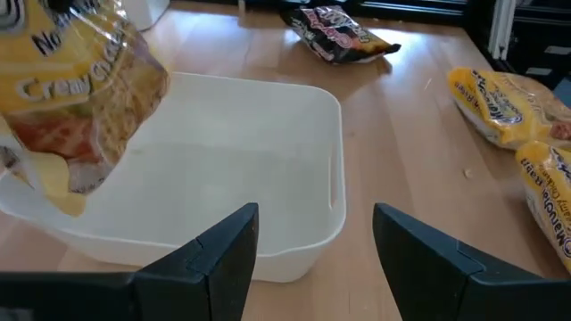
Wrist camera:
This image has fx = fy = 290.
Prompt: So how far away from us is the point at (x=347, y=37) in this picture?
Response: About 15.2 in from the camera.

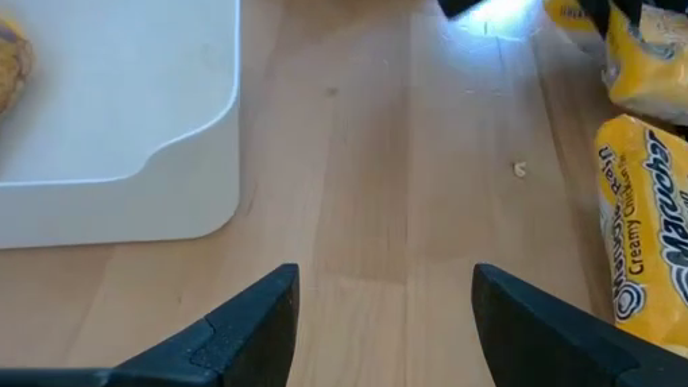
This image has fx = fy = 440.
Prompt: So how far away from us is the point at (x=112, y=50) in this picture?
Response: About 10.9 in from the camera.

